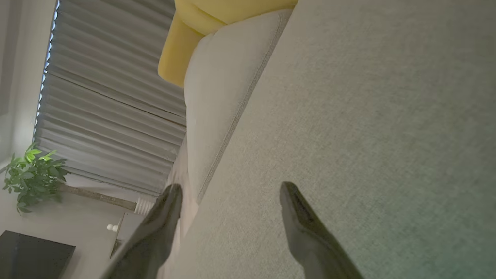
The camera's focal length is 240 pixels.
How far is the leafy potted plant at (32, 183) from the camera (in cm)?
292.5
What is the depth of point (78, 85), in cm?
333.5
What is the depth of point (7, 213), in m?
2.737
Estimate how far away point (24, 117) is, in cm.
337.1
